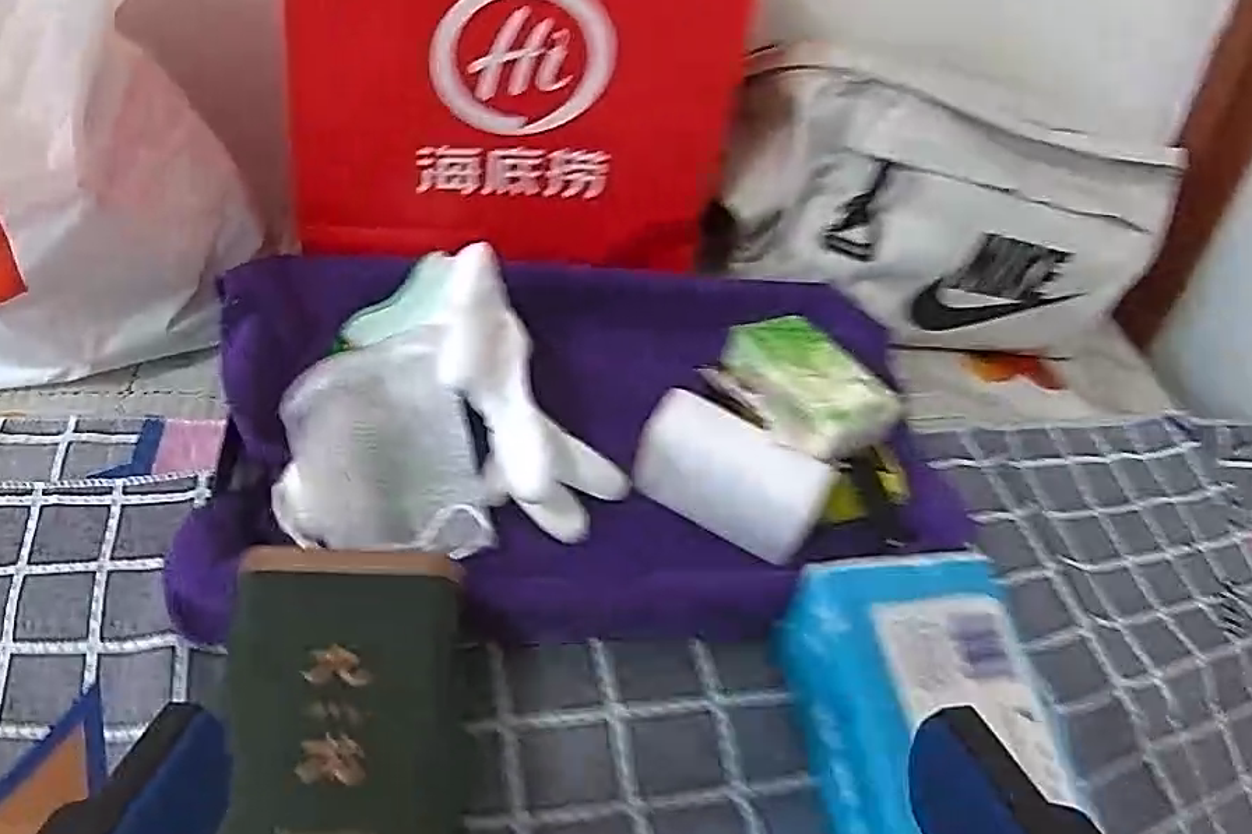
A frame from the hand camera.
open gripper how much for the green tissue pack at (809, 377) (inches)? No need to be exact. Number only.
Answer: 3
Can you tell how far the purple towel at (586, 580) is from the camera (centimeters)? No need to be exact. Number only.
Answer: 33
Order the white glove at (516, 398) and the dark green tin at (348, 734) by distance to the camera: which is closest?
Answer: dark green tin
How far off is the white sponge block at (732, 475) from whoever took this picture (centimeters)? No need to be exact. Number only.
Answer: 37
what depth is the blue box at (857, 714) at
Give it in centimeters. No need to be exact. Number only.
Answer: 29
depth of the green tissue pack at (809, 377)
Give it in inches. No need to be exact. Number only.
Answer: 15
